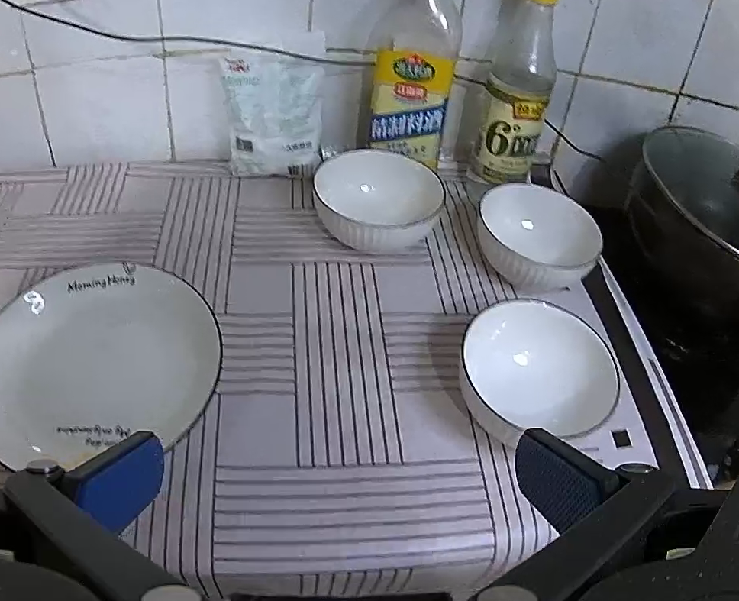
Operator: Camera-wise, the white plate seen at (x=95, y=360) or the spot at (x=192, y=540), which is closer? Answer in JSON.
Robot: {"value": "spot at (x=192, y=540)"}
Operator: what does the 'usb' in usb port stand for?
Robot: universal serial bus
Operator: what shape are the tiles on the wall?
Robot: square or rectangular
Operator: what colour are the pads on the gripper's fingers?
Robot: dark blue
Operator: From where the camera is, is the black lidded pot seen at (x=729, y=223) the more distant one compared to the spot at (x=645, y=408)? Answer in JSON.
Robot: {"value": true}
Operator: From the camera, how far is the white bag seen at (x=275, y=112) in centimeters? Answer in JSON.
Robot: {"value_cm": 54.1}
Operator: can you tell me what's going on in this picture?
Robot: a two-fingered gripper is over a striped tabletop with three white bowls, a plate, a bag and two bottles by a tiled wall, with a dark pot off to the right.
